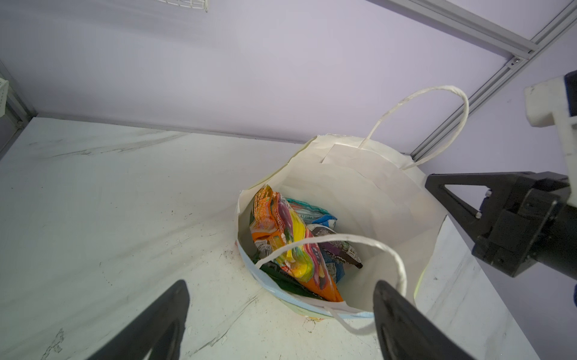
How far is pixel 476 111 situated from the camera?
25.95 inches

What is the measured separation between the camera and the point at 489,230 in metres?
0.177

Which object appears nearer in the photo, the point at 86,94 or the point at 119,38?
the point at 119,38

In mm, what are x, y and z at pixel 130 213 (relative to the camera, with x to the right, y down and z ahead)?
(-292, 65, 389)

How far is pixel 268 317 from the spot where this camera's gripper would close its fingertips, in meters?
0.322

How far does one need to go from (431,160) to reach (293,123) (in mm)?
583

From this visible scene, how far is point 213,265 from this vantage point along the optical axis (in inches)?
14.89

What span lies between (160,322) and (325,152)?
0.247 meters

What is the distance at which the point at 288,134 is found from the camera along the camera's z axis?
648mm

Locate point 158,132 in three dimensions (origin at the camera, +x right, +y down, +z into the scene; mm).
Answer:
(-315, -106, 513)

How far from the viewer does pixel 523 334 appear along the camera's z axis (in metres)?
0.492

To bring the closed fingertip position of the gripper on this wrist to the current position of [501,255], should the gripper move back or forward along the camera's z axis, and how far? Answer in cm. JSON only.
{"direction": "forward", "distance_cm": 6.3}

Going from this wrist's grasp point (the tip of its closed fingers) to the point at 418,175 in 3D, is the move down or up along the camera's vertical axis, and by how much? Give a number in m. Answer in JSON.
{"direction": "up", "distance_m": 0.053}

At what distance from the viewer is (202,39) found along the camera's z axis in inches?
16.33

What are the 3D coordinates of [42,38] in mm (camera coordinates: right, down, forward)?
(-443, -240, 373)

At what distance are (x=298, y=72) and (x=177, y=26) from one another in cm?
26.7

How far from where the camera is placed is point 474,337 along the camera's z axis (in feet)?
1.476

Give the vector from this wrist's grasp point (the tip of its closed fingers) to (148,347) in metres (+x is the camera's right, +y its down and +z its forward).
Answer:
(-0.044, 0.002, -0.027)

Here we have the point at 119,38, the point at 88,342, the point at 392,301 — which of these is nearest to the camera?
the point at 392,301

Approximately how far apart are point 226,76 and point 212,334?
0.482 meters

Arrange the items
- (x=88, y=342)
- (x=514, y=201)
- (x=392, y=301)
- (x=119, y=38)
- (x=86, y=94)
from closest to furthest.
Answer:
(x=392, y=301), (x=514, y=201), (x=88, y=342), (x=119, y=38), (x=86, y=94)

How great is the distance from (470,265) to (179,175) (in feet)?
2.638

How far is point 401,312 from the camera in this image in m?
0.074

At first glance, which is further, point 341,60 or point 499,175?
point 341,60

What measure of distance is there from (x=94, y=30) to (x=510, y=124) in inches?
40.61

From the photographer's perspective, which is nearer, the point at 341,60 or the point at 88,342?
the point at 88,342

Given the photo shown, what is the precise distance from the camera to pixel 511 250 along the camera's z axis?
5.98 inches
